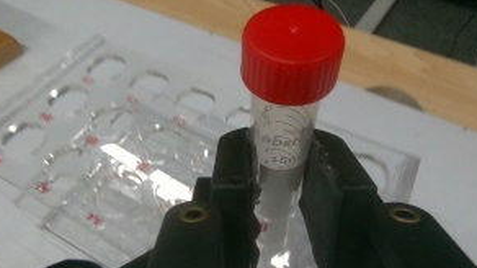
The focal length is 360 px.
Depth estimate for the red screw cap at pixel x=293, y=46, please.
2.2 in.
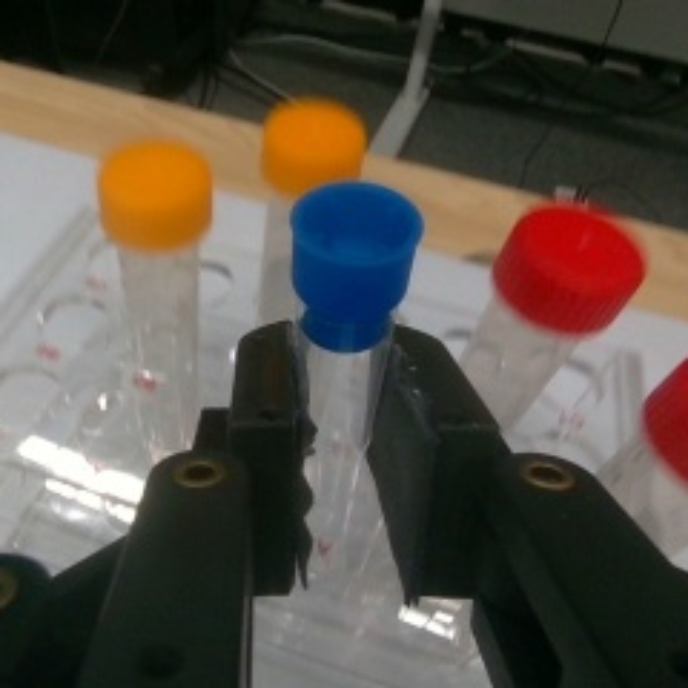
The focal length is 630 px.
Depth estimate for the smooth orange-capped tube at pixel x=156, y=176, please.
4.4 in.
